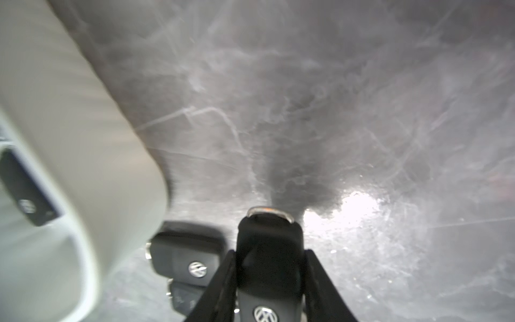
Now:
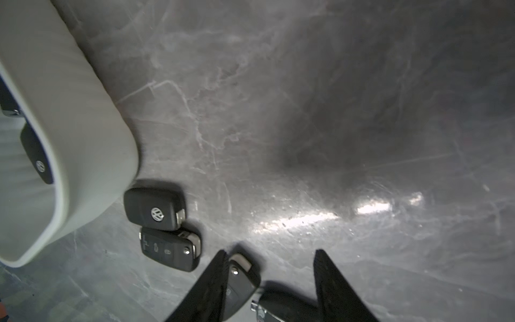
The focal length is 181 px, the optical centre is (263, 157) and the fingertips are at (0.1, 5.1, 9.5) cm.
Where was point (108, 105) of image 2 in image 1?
[129, 137]
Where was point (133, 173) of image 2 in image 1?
[162, 218]
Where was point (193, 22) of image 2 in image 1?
[253, 39]
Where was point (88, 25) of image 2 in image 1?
[96, 28]
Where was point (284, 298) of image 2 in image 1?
out of view
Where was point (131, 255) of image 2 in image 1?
[150, 304]
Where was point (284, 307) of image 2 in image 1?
out of view
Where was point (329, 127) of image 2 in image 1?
[424, 176]
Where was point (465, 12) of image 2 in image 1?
out of view
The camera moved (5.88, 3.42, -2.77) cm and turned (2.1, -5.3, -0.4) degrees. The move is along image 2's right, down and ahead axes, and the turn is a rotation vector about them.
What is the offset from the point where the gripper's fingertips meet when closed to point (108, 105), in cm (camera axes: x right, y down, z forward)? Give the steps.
Same point in image 1: (129, 137)
Lens distortion: small
Corrected for the turn = (129, 137) rotated by (-2.1, 5.3, 0.4) degrees = (154, 144)
Disparity in x = 154 - 108 = 46 px
Pixels from centre = 154 - 263 = -109 px
Depth = (focal length * move right - pixels from centre * move ahead) / disparity = (181 * 5.88 - (-109) * (-2.77)) / 46 = (1064.28 - 301.93) / 46 = 762.35 / 46 = 16.6 cm
Right of the camera ≈ -14.3 cm
Down from the camera ≈ -4.4 cm
From the fingertips = (right, down, depth) - fingertips = (-14.3, -4.4, 16.6) - (0.1, 5.1, 9.5) = (-14.4, -9.5, 7.1) cm
Would closing now pinch that exact spot? no
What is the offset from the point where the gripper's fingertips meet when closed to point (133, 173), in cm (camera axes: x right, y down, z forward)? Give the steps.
Same point in image 1: (162, 218)
Lens distortion: small
Corrected for the turn = (162, 218) rotated by (-2.1, 5.3, 0.4) degrees = (181, 222)
Disparity in y = 222 - 173 = 49 px
Pixels from centre = 222 - 157 = 65 px
Depth = (focal length * move down - pixels from centre * move ahead) / disparity = (181 * 3.42 - 65 * (-2.77)) / 49 = (619.02 - (-180.05)) / 49 = 799.07 / 49 = 16.3 cm
Right of the camera = (x - centre x) * depth / focal length = (133 - 263) * 16.3 / 181 = -11.7 cm
Down from the camera = (y - centre y) * depth / focal length = (173 - 157) * 16.3 / 181 = 1.4 cm
From the fingertips = (right, down, depth) - fingertips = (-11.7, 1.4, 16.3) - (0.1, 5.1, 9.5) = (-11.8, -3.7, 6.8) cm
Would closing now pinch that exact spot? no
